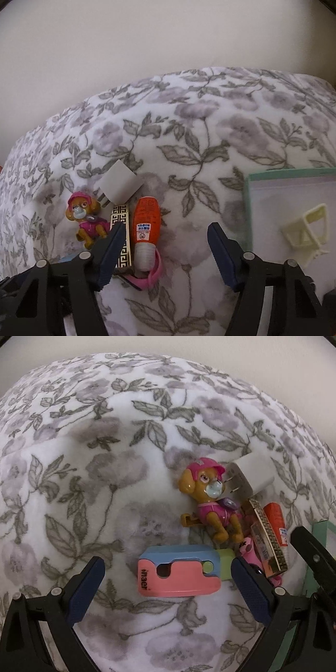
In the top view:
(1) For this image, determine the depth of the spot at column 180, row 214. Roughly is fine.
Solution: about 163 mm
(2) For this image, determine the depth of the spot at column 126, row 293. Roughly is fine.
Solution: about 128 mm
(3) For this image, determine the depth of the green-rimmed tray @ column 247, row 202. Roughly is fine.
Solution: about 130 mm
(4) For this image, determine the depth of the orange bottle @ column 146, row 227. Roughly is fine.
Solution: about 137 mm
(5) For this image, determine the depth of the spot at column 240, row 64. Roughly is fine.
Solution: about 286 mm
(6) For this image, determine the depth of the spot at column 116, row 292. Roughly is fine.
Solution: about 131 mm
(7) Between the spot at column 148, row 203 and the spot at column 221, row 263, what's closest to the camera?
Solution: the spot at column 221, row 263
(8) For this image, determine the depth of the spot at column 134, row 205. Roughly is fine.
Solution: about 181 mm
